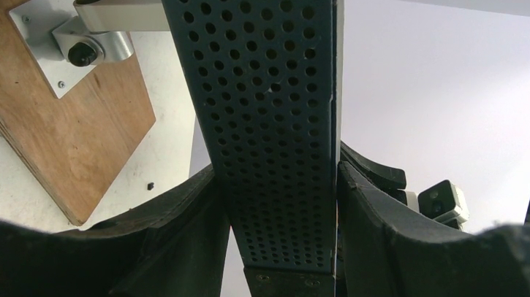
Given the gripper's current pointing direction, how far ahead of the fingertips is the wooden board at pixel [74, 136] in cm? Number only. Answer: 15.3
